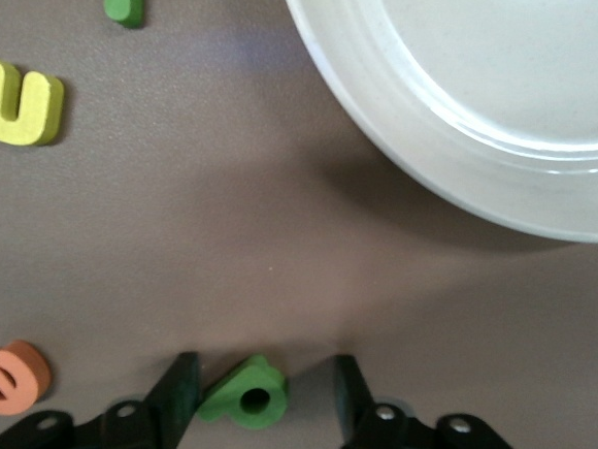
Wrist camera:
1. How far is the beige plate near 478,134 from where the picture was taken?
0.128 m.
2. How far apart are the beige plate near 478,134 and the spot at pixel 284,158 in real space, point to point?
0.063 m.
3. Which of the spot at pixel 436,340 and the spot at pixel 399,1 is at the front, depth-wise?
The spot at pixel 399,1.
